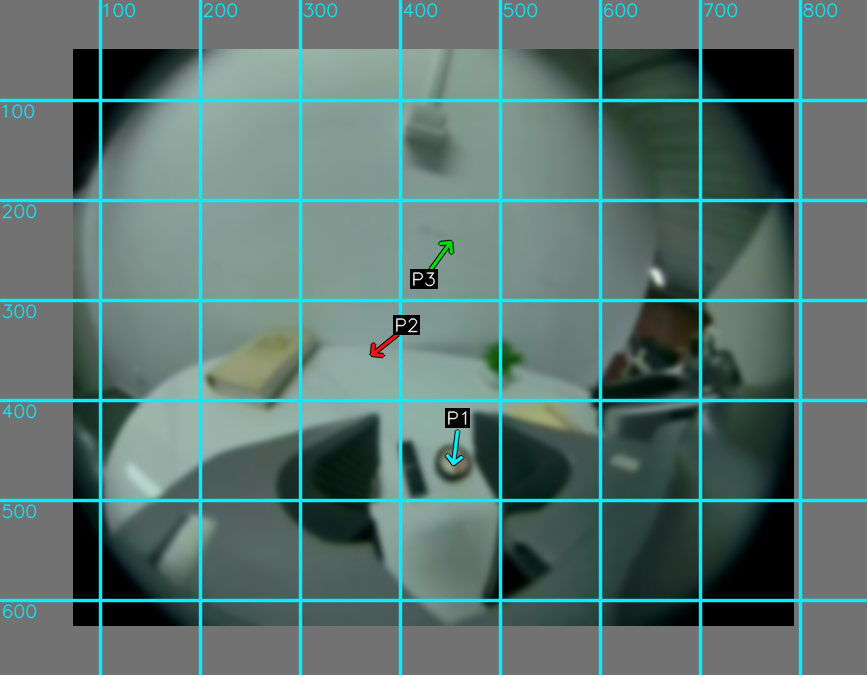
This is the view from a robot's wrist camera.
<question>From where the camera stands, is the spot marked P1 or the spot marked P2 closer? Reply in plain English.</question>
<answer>the spot marked P1</answer>
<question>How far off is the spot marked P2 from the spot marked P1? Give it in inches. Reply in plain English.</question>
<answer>The distance is about 12.5 inches.</answer>
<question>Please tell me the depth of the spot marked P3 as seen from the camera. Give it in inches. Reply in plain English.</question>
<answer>It's roughly 15.6 inches from the lens.</answer>
